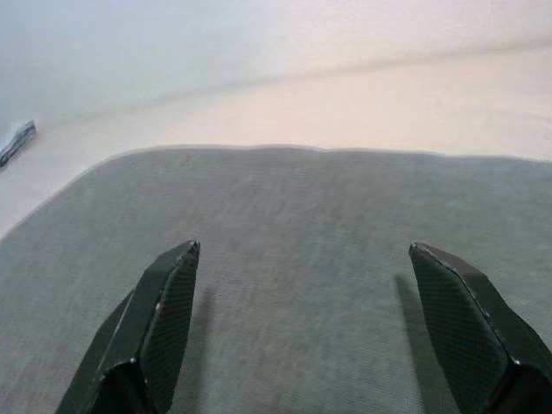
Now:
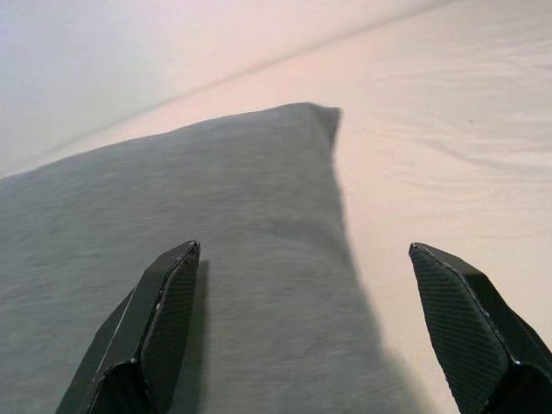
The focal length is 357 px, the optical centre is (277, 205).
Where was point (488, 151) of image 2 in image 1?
out of view
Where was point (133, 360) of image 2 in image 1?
on the gripper
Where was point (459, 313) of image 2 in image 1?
on the gripper
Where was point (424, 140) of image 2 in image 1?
out of view
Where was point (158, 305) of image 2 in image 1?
on the gripper
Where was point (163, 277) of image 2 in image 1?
on the gripper
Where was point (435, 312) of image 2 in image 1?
on the gripper
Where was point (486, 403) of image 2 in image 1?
on the gripper
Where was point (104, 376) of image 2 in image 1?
on the gripper
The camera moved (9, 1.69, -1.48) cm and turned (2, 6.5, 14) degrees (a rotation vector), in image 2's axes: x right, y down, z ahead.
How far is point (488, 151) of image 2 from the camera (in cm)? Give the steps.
Same point in image 1: out of view, so can't triangulate
Depth by eye ~ 34.7 cm
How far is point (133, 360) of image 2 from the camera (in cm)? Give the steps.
Same point in image 1: it moves with the camera, so can't triangulate
Depth by eye ~ 6.7 cm
